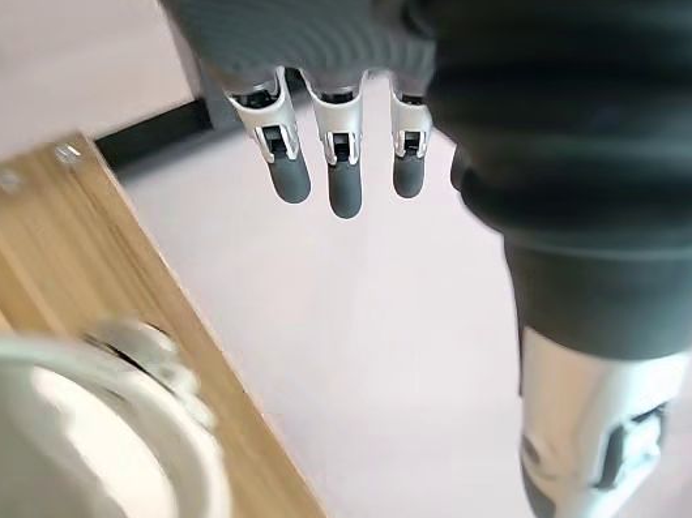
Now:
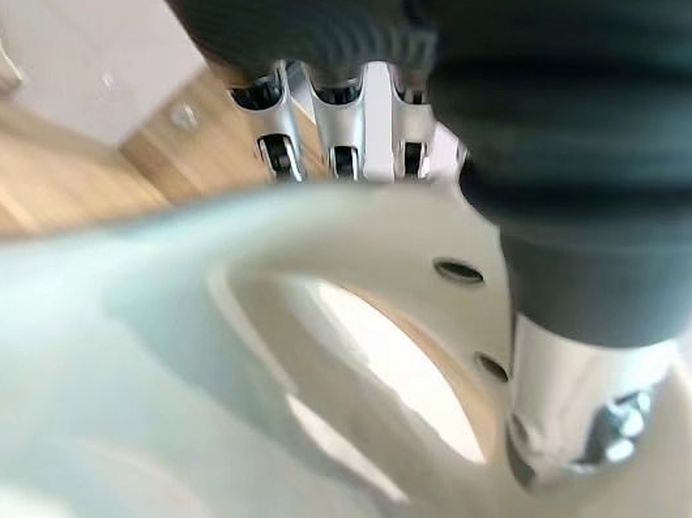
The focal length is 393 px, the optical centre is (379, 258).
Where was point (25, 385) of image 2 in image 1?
out of view
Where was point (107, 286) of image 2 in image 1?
out of view
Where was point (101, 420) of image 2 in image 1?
out of view
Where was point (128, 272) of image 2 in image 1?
out of view
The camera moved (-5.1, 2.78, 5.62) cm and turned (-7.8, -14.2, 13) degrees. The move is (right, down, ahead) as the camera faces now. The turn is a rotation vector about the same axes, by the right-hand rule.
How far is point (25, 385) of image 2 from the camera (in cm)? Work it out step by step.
Match in image 1: out of view, so can't triangulate
Depth by eye ≈ 9.1 cm
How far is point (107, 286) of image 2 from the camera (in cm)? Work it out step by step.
Match in image 1: out of view, so can't triangulate
Depth by eye ≈ 10.7 cm
